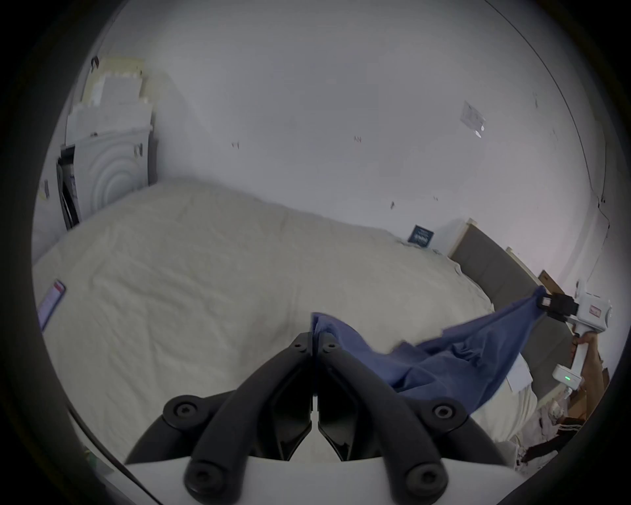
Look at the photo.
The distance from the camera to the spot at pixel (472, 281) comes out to 34 in.
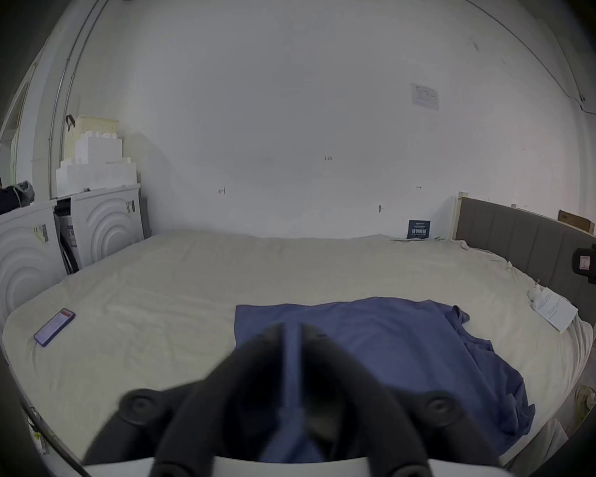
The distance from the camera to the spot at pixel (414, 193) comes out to 46 in.
